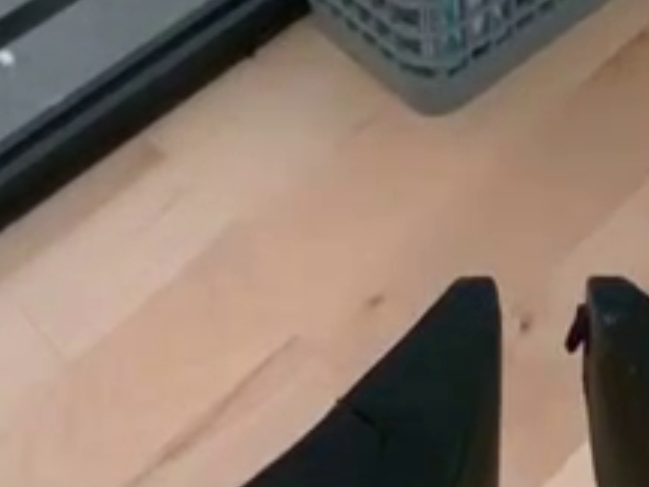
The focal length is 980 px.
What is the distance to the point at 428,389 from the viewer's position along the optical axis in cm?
7.7

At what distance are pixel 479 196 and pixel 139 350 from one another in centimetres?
12.7

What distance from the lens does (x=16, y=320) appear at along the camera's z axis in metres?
0.355

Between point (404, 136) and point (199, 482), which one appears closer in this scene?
point (199, 482)

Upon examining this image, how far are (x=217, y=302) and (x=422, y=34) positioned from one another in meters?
0.116

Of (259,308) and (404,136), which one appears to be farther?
(404,136)

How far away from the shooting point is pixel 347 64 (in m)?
0.396

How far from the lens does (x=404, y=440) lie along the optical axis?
6.9 cm

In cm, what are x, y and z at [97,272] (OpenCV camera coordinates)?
(-7.8, 0.9, 36.0)

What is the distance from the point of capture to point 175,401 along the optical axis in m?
0.325

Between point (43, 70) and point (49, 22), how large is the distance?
0.364 feet

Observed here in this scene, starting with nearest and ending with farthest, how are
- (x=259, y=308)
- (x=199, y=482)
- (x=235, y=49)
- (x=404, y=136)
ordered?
(x=199, y=482), (x=259, y=308), (x=404, y=136), (x=235, y=49)

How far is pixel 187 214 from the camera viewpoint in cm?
36.7

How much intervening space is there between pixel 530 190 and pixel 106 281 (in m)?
0.153

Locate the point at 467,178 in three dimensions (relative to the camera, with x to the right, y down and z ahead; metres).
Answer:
(0.053, -0.024, 0.353)

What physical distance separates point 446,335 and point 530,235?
9.96 inches

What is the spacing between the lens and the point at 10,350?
34.9 cm

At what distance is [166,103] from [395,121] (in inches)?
3.64

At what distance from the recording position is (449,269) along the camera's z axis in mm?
333

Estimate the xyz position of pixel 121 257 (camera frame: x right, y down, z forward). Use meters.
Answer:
(-0.071, 0.004, 0.362)

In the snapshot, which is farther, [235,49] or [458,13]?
[235,49]

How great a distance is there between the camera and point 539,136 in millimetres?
358

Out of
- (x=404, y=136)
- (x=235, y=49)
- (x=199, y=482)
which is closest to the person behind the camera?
(x=199, y=482)
